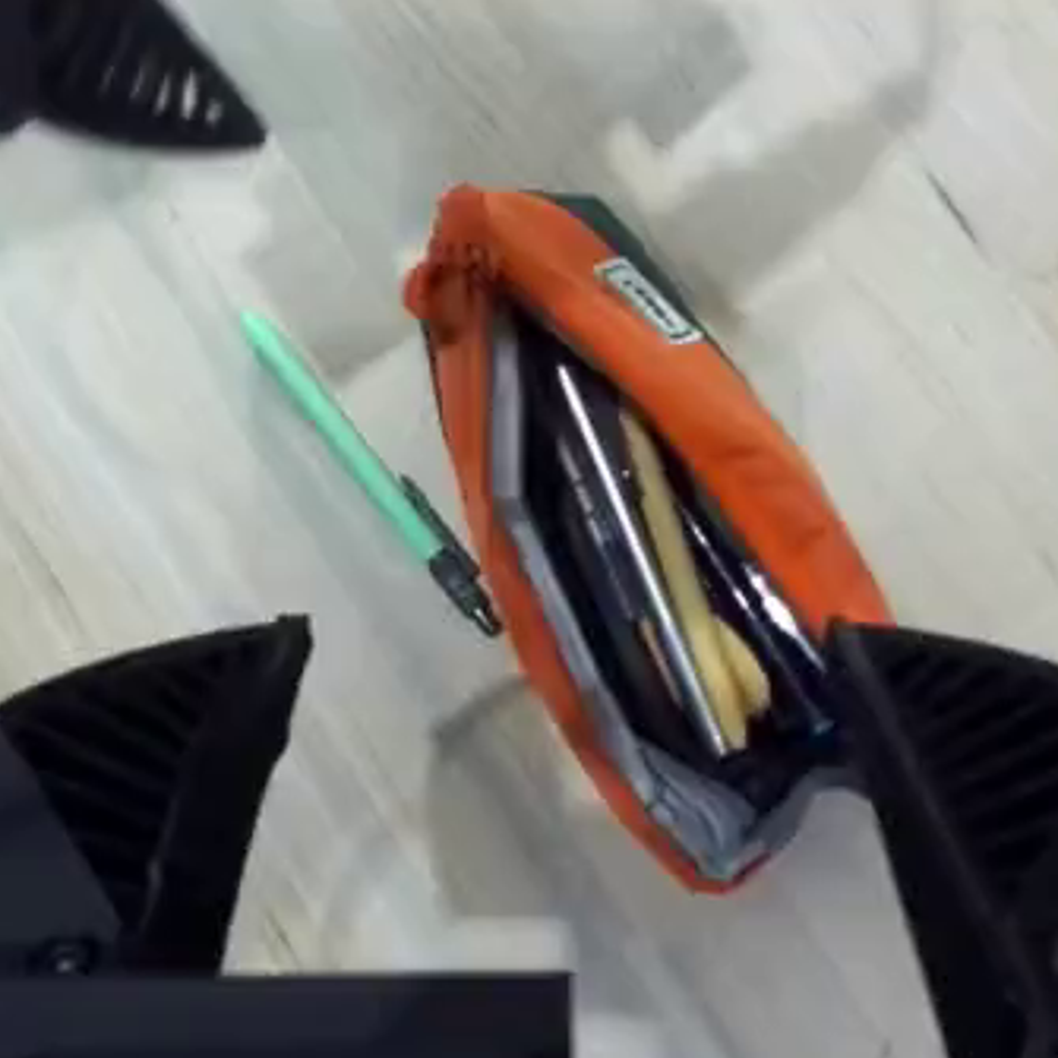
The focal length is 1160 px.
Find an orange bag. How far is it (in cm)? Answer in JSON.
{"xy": [532, 257], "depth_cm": 34.6}
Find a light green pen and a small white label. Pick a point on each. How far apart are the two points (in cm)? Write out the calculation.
Light green pen: pixel (405, 510), depth: about 40.4 cm
Small white label: pixel (630, 285), depth: about 34.7 cm
Gap in the image plane: about 10.0 cm
Depth gap = 40.4 - 34.7 = 5.7 cm
Distance = sqrt(gap in the image plane^2 + depth gap^2) = sqrt(10.0^2 + 5.7^2) = 11.5 cm
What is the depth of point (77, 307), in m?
0.429
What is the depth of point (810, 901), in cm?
38.8
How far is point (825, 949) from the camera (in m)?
0.386
